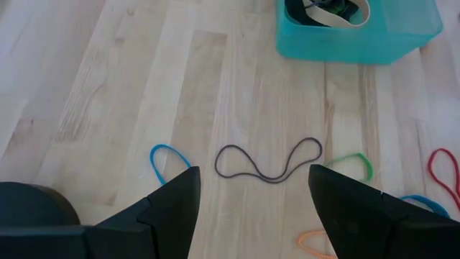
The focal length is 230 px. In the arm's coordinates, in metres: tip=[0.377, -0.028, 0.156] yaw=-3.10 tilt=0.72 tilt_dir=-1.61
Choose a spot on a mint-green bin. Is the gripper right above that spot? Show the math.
Mint-green bin: pixel (405, 24)
Spot straight below the gripper: (231, 200)
Gap right in the image ≈ 0.233 m
Gap up in the image ≈ 0.226 m
Image right, in the arm's axes = (cos(yaw), sin(yaw)) = (cos(-3.10), sin(-3.10)) = (-0.999, -0.042)
Image up, in the arm's axes = (-sin(yaw), cos(yaw)) = (0.042, -0.999)
Move = gap right × image right + gap up × image up = 0.233 × (-0.999, -0.042) + 0.226 × (0.042, -0.999) = (-0.223, -0.236) m
Goal = tip + move = (0.377, -0.028) + (-0.223, -0.236) = (0.154, -0.264) m
Length of the move = √((-0.223)² + (-0.236)²) = 0.325 m
Lined up (within 0.02 m)? 0.325 ≥ 0.02, so no
